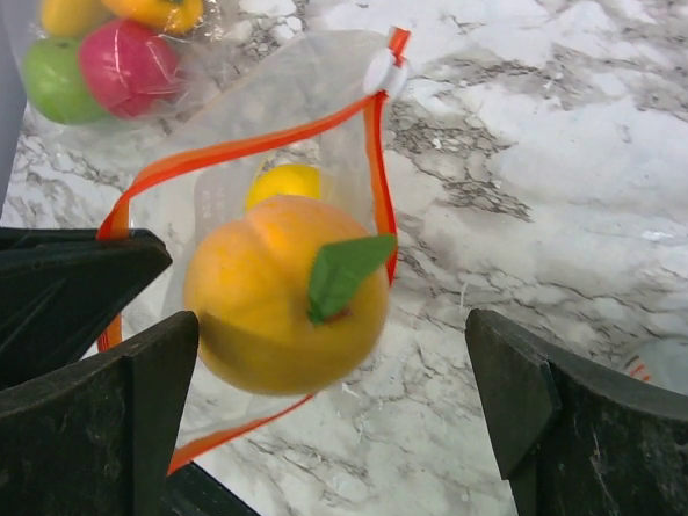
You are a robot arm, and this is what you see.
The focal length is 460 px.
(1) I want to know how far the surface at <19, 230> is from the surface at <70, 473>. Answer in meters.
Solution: About 0.119 metres
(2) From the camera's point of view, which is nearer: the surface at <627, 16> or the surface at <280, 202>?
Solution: The surface at <280, 202>
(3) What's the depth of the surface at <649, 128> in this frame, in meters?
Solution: About 0.298 metres
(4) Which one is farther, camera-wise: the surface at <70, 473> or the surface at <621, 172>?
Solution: The surface at <621, 172>
